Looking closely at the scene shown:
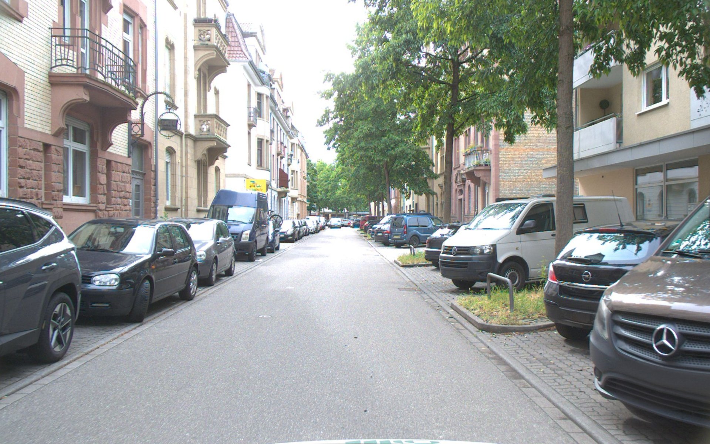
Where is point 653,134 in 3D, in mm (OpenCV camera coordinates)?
(9216, -2529, 18796)

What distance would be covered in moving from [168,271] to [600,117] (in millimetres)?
20191

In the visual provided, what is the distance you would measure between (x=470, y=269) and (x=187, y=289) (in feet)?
18.5

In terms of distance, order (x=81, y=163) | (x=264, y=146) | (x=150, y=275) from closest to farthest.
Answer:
(x=150, y=275) < (x=81, y=163) < (x=264, y=146)

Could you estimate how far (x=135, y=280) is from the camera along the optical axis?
8645 mm

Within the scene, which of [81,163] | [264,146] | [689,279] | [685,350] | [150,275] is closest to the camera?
[685,350]

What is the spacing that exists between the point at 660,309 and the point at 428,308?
667 centimetres

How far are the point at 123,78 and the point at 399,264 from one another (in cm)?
1074

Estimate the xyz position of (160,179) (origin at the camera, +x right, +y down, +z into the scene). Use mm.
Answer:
(-7030, -1303, 20948)

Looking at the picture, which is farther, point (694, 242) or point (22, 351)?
point (22, 351)

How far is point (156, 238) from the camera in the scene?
378 inches

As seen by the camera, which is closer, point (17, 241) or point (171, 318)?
point (17, 241)

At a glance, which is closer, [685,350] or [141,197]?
[685,350]

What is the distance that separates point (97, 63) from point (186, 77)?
29.4ft

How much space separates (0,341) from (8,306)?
0.99ft

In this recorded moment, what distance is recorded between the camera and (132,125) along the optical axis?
18.0m

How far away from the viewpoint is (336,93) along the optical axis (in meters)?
22.6

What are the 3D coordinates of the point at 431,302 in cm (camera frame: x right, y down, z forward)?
(138, 156, 1163)

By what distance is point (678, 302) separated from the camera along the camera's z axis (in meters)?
4.05

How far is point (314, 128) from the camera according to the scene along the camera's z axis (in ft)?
160

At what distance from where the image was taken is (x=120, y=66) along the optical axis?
56.0 ft

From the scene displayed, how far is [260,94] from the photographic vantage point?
147ft

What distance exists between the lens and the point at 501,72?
40.2ft
